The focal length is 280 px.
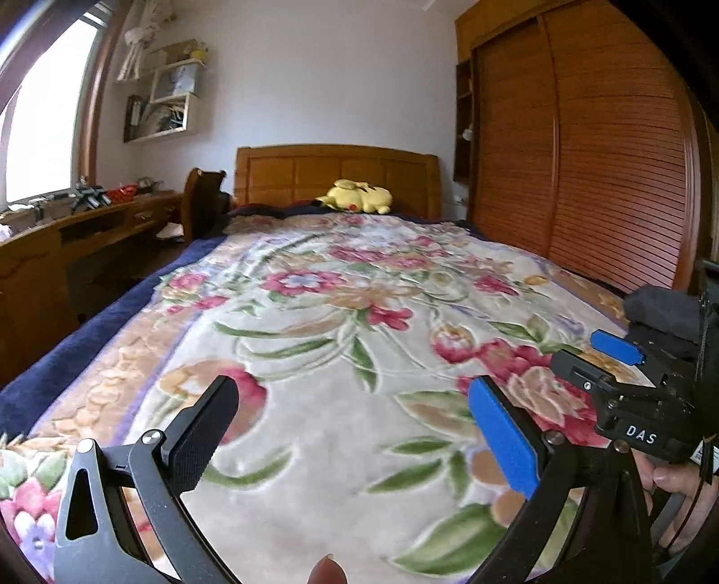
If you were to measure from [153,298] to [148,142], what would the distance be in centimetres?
170.2

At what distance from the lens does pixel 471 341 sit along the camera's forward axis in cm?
44.6

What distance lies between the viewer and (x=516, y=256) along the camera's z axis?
2.894 feet

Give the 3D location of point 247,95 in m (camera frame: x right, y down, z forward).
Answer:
(-0.724, -1.430, 1.414)

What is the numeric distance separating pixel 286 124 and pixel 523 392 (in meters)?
1.948

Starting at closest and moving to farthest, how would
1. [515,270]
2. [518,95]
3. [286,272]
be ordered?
1. [286,272]
2. [515,270]
3. [518,95]

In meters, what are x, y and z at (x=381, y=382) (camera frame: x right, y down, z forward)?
(0.037, 0.101, 0.348)

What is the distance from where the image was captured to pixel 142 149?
1.377 metres

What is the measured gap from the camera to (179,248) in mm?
1115

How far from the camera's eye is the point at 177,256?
101.9 cm

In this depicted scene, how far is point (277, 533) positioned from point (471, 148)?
1.918 metres

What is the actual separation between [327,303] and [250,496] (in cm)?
40.7

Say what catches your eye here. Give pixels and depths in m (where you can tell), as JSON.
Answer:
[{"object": "bed", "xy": [314, 404], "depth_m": 0.304}, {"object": "dark clothes", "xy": [661, 314]}]

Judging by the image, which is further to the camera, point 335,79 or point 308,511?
point 335,79

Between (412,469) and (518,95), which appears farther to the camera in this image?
(518,95)

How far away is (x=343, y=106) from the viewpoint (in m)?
1.565

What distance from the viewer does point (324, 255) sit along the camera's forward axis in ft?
2.950

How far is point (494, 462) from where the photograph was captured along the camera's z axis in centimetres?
22.3
